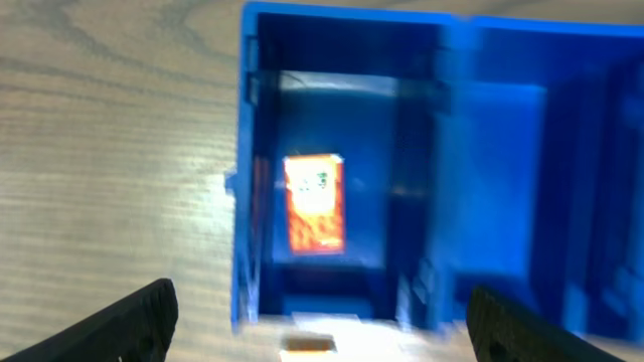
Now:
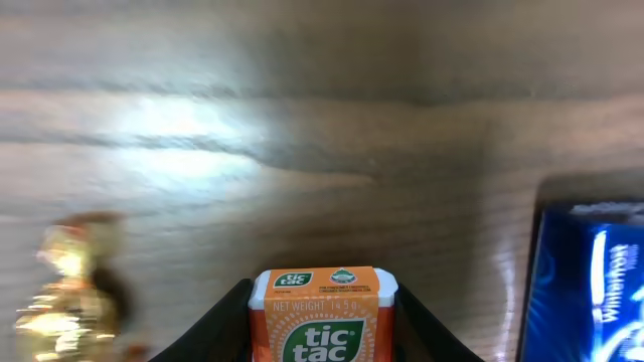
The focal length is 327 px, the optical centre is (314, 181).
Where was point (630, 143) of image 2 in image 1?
out of view
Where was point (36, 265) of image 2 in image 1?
out of view
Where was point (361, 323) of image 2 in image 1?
on the gripper
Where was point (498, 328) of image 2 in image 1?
out of view
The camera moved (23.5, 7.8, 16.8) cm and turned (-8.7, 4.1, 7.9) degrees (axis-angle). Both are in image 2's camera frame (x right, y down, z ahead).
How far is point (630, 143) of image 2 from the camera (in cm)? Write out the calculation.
Match in image 1: out of view, so can't triangulate
Depth: about 11.3 cm
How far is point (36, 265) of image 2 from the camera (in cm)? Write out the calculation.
Match in image 1: out of view, so can't triangulate
Depth: about 10.6 cm
